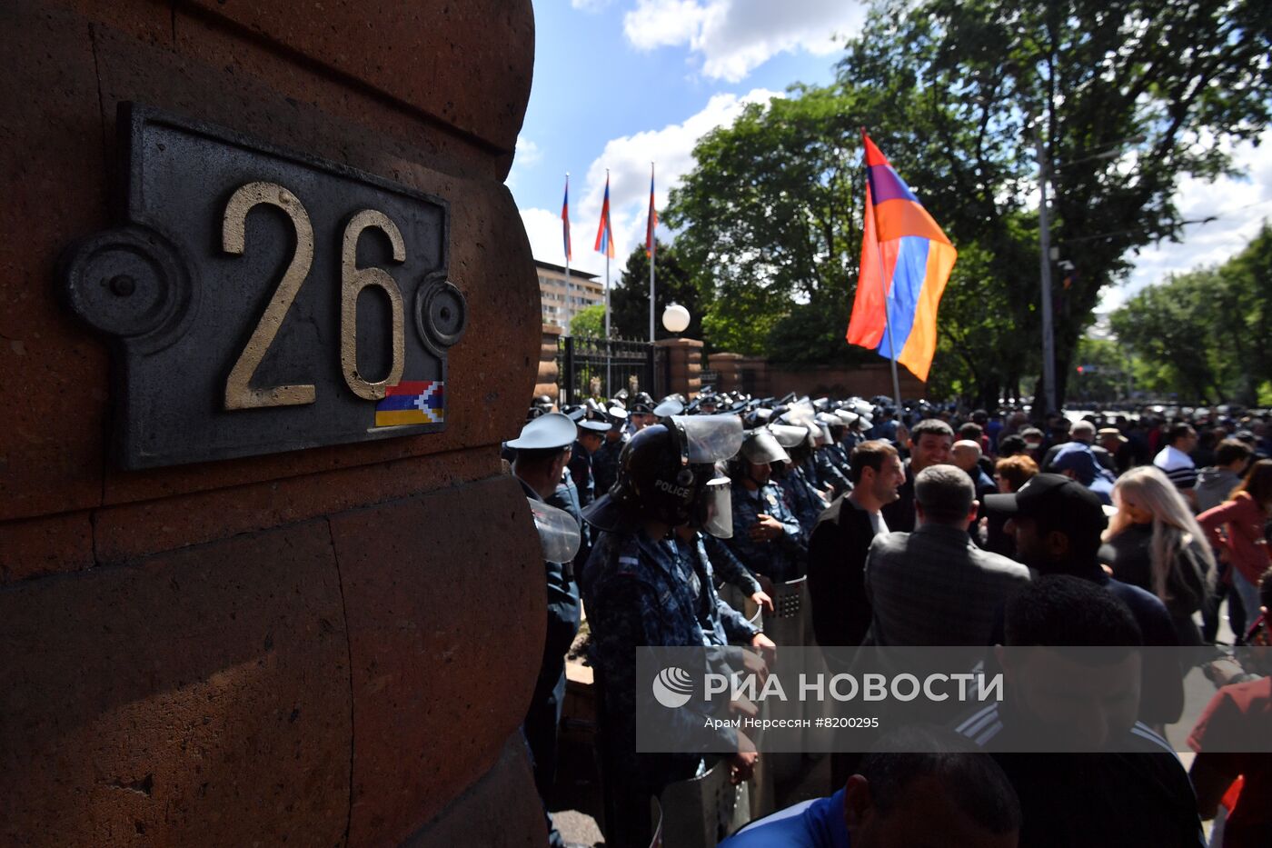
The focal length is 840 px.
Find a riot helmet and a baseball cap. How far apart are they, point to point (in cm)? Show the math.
Riot helmet: at (671, 476), depth: about 202.6 cm
Baseball cap: at (1053, 503), depth: about 205.6 cm
Gap across the image: about 93.9 cm
Depth gap = 205.6 - 202.6 = 3.0 cm
Total distance = sqrt(gap across the image^2 + depth gap^2) = sqrt(93.9^2 + 3.0^2) = 93.9 cm
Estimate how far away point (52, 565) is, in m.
0.86
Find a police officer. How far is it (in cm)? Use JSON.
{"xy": [654, 600], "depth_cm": 188.8}
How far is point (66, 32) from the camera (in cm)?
86.2
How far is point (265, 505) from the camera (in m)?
1.02
